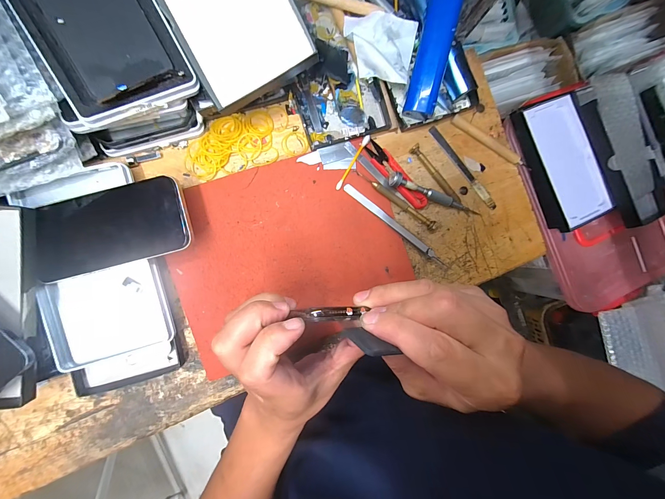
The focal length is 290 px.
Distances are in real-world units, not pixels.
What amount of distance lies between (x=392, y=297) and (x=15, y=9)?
0.352 meters

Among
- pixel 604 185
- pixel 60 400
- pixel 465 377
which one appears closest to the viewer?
pixel 465 377

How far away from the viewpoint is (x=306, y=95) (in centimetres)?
32.0

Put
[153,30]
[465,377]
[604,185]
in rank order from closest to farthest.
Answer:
[465,377]
[153,30]
[604,185]

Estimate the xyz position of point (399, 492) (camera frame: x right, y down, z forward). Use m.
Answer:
(0.053, 0.194, 0.228)

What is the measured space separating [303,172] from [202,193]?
0.369 ft

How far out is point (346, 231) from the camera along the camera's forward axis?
13.08 inches

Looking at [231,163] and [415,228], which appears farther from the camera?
[415,228]

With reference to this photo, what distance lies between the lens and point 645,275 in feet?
1.417

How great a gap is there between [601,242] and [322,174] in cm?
42.2

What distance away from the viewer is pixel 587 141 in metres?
0.391

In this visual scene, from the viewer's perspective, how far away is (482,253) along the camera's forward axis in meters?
0.362

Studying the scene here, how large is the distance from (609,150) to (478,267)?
232 millimetres

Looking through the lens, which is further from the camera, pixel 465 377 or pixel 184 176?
pixel 184 176

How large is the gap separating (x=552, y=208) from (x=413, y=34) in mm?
283

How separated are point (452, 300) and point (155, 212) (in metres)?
0.258

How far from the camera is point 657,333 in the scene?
429 mm

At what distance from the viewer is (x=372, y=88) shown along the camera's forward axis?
33.1cm

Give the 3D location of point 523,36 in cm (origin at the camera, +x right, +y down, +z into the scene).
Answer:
(34.5, -38.3, 51.6)

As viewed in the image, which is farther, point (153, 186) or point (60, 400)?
point (60, 400)

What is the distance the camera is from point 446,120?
0.353 meters

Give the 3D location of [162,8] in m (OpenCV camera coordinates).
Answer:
(-0.146, -0.207, 0.247)

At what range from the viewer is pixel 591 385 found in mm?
256
